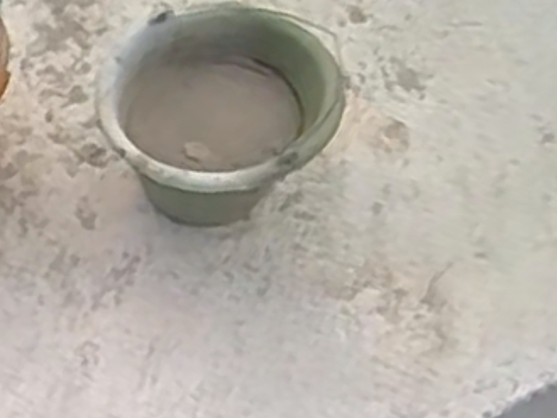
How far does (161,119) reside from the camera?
1.185 m

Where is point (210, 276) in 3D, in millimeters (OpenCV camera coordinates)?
(-75, 75, 1175)

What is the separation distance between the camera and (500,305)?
4.002ft

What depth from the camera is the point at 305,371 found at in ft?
3.718

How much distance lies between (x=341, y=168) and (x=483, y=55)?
0.906 ft

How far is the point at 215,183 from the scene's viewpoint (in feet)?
3.471

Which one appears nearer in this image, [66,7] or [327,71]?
[327,71]

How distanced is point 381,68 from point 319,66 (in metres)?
0.222

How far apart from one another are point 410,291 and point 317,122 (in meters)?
0.218

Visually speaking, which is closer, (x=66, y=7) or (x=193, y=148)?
(x=193, y=148)

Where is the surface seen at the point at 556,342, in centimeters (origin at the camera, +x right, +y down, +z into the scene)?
(29.3, 14.3, 120.0)

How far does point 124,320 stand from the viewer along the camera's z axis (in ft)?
3.693

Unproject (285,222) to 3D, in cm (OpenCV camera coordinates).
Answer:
(0.6, 1.5, 123.2)

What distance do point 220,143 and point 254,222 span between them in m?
0.100

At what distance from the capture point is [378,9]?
1.470 m

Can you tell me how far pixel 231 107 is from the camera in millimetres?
1210

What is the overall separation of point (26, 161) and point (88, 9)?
0.862ft

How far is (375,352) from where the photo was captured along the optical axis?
3.820ft

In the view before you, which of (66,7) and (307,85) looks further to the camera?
(66,7)

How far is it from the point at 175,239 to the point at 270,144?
15.0 cm

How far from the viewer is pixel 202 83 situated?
3.962 ft
